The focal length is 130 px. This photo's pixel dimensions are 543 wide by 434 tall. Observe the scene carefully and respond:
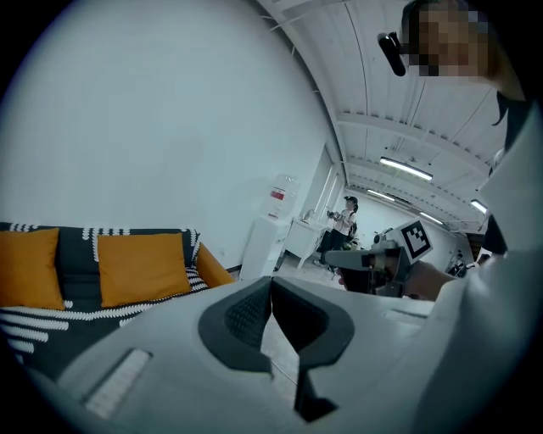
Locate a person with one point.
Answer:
[344, 225]

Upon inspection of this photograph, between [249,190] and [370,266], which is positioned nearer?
[370,266]

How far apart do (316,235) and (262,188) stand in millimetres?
1327

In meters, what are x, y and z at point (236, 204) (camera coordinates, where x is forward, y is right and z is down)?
(1.234, -0.346, -0.102)

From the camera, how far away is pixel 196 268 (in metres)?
0.91

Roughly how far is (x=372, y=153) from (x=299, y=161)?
2.33 m

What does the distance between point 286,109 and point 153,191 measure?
1.53 metres

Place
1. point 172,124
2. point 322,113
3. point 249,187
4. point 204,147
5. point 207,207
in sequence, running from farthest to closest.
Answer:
point 322,113 → point 249,187 → point 207,207 → point 204,147 → point 172,124

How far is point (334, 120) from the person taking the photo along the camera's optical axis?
1899 mm

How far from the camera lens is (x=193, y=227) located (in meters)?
0.97

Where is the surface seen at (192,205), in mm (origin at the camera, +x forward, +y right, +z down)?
(905, -618, -74)

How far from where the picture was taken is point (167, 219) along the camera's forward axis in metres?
0.79

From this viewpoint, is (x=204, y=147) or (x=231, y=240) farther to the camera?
(x=231, y=240)

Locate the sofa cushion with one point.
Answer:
(140, 267)

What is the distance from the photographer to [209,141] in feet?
2.69

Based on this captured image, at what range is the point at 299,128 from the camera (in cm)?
151.3

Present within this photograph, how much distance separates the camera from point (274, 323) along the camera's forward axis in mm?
977

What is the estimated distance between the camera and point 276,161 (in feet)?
4.70

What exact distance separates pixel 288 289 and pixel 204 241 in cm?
120.8
